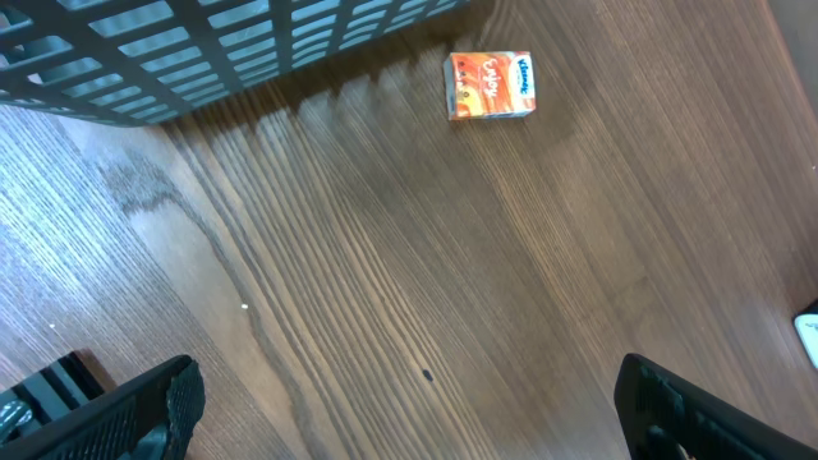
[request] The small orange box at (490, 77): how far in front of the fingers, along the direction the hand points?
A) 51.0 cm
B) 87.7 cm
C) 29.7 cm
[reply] C
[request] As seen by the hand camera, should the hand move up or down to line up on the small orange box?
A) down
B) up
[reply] B
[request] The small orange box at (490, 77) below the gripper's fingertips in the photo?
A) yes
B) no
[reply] B
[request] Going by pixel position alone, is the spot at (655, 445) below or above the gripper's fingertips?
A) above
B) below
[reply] B
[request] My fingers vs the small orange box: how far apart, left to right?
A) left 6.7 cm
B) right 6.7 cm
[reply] B
